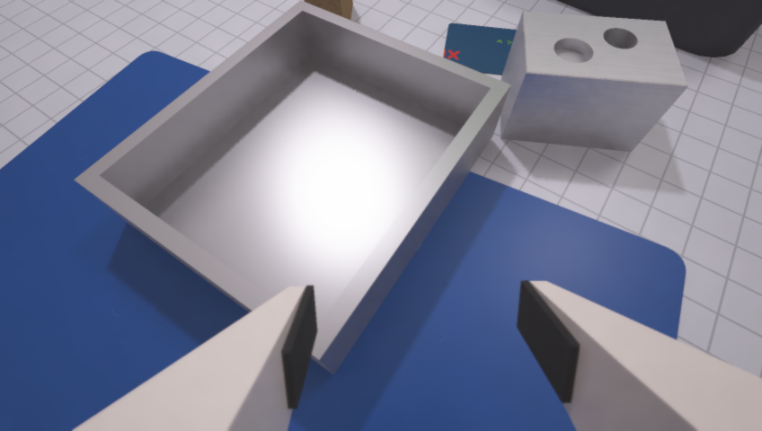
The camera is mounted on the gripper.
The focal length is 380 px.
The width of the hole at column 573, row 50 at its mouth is 0.021 m.
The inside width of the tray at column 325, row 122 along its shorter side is 0.133 m.
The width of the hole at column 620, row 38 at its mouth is 0.018 m.
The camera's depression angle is 61°.
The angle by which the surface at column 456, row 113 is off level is 90°.
